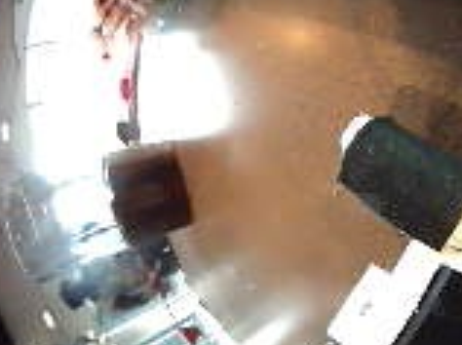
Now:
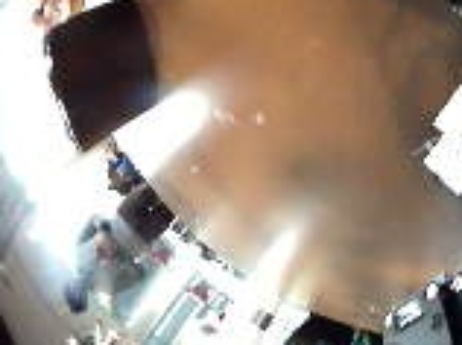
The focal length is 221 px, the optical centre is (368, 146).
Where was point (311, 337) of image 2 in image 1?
out of view
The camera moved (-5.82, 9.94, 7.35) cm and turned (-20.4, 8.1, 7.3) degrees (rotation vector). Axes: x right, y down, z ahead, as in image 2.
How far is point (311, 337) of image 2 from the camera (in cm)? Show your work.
In image 1: out of view, so can't triangulate
Depth ~ 43.4 cm
